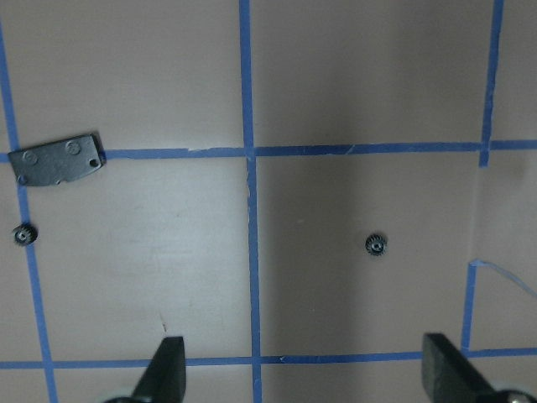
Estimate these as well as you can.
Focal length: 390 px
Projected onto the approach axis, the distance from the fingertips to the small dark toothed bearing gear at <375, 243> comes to 26 cm.
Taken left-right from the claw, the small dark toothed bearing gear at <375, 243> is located 10 cm right.
